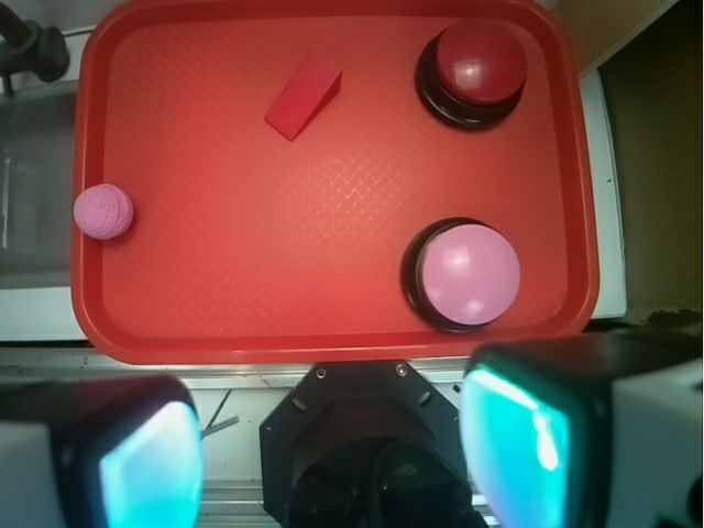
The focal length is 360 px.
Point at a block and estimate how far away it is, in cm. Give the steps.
Pixel: (303, 96)
Opposite edges: (280, 132), (330, 62)
Apparent size = sqrt((330 - 280)**2 + (132 - 62)**2) = 86 px
True size ~ 6.6 cm
Distance = focal length * true size / apparent size = 360 * 6.6 / 86 = 27.6 cm
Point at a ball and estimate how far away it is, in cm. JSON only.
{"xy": [105, 212], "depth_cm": 26.1}
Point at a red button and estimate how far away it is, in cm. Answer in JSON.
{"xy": [473, 72], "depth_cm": 26.1}
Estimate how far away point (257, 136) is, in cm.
29.2
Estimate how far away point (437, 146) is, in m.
0.29
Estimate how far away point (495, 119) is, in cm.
28.3
